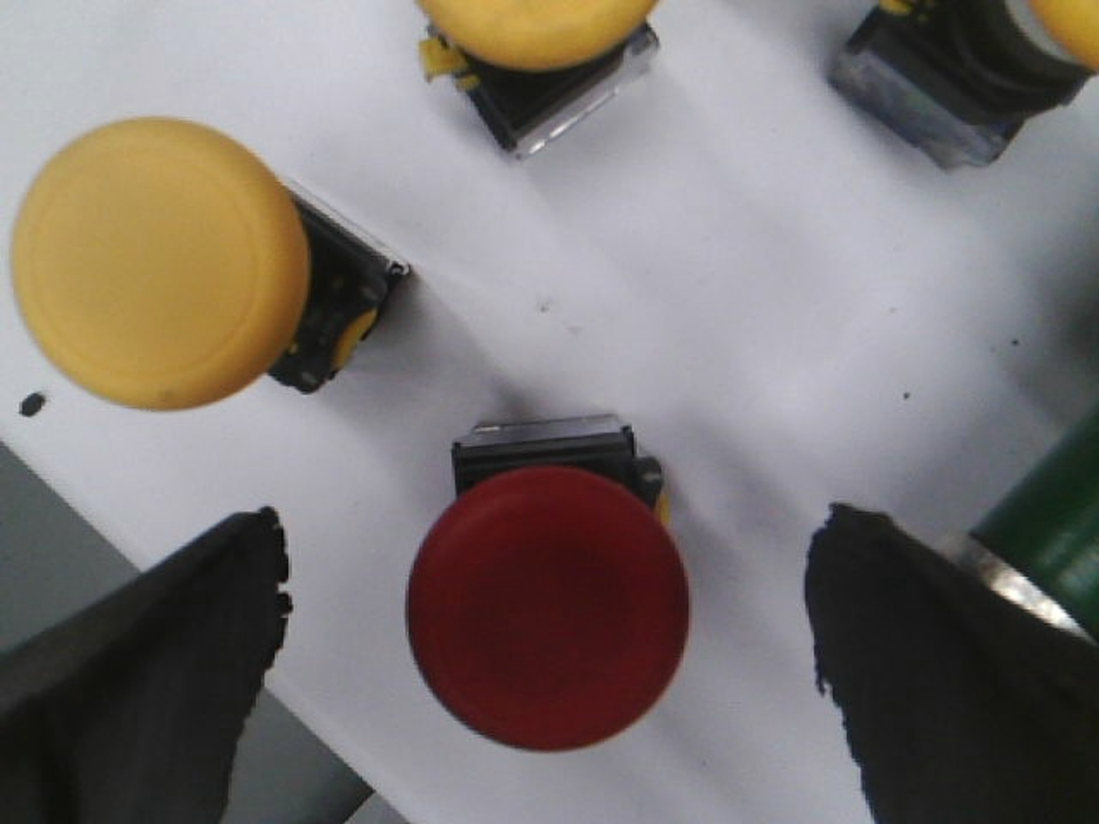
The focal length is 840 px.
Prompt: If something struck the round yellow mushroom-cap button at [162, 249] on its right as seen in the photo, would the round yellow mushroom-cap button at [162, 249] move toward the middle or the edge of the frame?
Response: the edge

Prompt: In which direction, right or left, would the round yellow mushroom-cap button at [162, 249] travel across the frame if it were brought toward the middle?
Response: right

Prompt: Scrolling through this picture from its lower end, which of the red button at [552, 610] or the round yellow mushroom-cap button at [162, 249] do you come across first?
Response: the red button

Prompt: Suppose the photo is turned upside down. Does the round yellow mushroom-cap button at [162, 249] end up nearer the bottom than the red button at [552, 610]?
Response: yes

